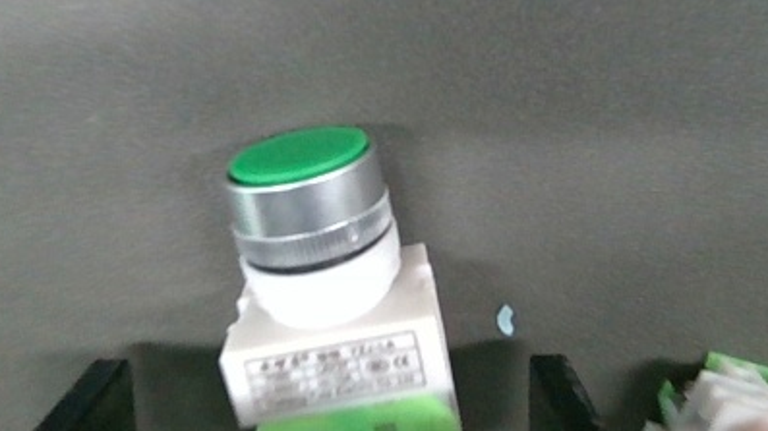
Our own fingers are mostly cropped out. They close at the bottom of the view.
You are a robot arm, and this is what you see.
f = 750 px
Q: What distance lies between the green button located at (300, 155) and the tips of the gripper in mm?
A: 69mm
